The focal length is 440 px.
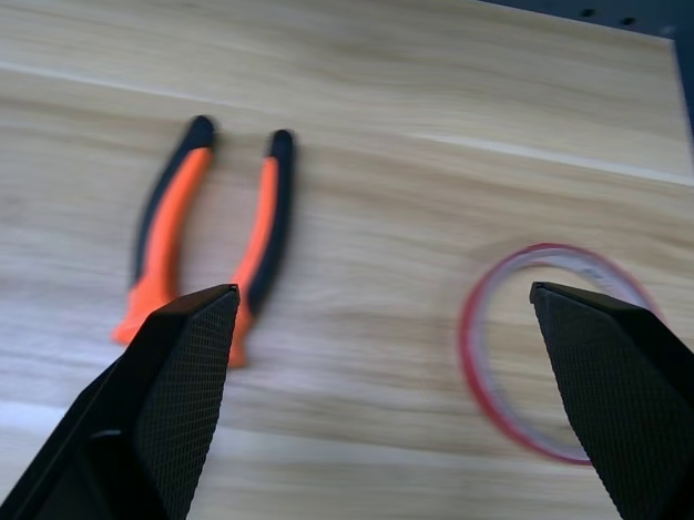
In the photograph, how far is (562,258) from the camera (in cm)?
19.8

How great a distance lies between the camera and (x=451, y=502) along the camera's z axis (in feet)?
0.533

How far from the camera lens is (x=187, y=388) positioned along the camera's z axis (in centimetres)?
7.2

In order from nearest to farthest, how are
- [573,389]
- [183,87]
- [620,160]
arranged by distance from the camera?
1. [573,389]
2. [183,87]
3. [620,160]

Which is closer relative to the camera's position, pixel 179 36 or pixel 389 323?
pixel 389 323

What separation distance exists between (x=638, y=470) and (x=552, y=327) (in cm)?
3.3

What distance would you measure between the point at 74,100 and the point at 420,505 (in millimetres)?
221

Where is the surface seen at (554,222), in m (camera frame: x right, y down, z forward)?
(0.100, -0.018, 0.210)

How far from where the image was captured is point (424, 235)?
0.196 m

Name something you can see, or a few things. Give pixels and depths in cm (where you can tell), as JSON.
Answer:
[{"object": "pliers", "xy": [164, 248], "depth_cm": 15.8}, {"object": "red tape", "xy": [547, 363]}]

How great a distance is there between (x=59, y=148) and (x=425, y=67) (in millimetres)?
178

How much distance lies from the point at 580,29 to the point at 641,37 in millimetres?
41

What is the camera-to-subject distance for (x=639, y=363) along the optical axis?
0.223 feet

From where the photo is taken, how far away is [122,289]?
167mm

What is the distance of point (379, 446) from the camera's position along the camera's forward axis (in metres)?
0.164

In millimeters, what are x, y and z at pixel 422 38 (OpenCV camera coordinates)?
(41, -120, 235)

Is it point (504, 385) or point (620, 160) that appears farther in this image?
point (620, 160)

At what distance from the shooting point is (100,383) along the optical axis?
2.55 inches
